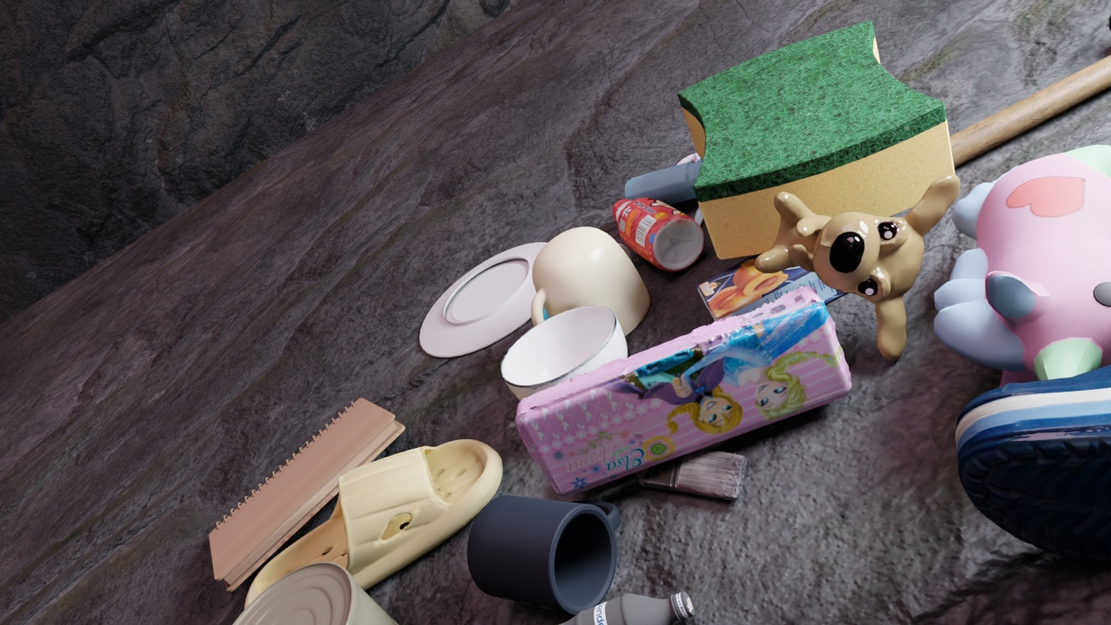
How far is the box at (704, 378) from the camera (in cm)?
60.2
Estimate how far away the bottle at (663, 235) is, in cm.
84.3
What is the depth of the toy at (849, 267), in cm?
57.5
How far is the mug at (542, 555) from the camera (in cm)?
56.2
